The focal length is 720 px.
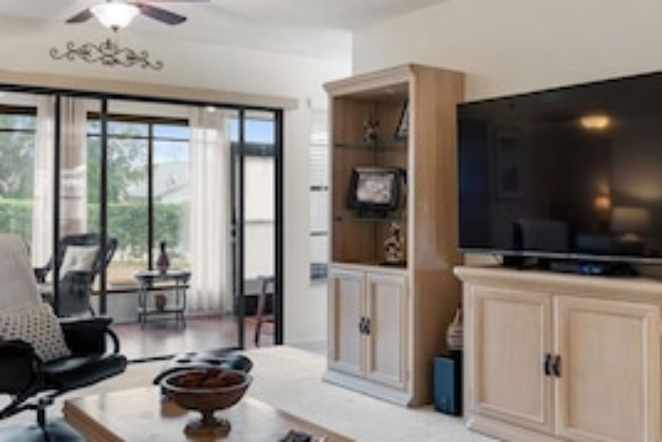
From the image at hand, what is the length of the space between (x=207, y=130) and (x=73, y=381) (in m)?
2.89

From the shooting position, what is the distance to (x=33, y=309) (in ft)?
11.8

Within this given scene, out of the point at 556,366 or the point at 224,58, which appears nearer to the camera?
the point at 556,366

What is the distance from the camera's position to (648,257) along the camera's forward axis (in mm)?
3393

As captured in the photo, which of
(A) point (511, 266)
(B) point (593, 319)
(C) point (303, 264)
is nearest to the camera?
(B) point (593, 319)

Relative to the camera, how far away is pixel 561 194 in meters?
3.73

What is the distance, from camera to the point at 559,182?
3735 mm

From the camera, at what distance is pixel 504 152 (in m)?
4.00

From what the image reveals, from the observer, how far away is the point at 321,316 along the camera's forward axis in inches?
254

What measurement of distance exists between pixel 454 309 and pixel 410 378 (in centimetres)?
54

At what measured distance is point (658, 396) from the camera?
125 inches

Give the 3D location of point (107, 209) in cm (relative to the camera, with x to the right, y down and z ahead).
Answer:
(-170, -9, 535)

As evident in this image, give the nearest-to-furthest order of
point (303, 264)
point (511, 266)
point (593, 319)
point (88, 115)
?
point (593, 319), point (511, 266), point (88, 115), point (303, 264)

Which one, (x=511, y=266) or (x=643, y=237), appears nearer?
(x=643, y=237)

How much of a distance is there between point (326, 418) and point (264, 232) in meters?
2.34

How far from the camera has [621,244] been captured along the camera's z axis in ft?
11.4

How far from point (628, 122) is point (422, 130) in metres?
1.31

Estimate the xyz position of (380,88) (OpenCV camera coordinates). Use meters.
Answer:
(0.31, -0.86, 4.68)

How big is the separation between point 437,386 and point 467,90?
1.84 m

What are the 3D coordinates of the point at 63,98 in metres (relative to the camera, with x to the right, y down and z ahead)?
(-1.96, -0.90, 5.13)

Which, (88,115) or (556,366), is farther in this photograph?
(88,115)

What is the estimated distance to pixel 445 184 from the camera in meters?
4.54

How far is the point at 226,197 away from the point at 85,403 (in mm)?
3328
